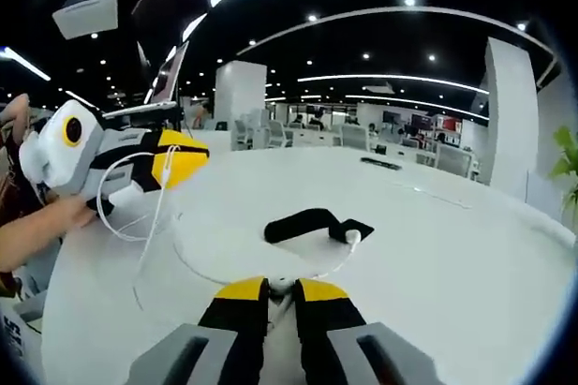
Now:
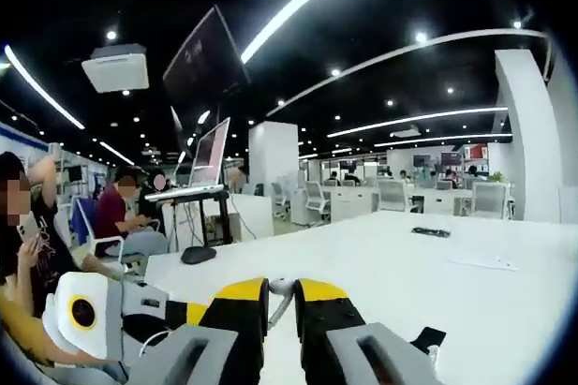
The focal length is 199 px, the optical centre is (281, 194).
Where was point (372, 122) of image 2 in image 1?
[345, 72]
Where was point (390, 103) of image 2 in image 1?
[366, 57]
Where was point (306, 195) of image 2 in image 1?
[269, 133]
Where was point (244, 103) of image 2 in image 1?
[214, 40]
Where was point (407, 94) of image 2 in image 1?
[386, 52]
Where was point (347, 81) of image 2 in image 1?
[324, 29]
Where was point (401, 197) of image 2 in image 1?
[363, 143]
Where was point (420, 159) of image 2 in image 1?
[389, 116]
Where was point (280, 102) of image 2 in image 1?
[251, 42]
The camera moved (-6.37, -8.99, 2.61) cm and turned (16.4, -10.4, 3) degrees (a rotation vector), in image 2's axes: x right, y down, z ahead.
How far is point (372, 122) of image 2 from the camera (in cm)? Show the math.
In image 1: (345, 72)
Lens distortion: too large to triangulate
Estimated depth ≈ 455.6 cm
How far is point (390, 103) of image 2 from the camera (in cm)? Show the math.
In image 1: (366, 57)
Lens distortion: too large to triangulate
Estimated depth ≈ 358.1 cm
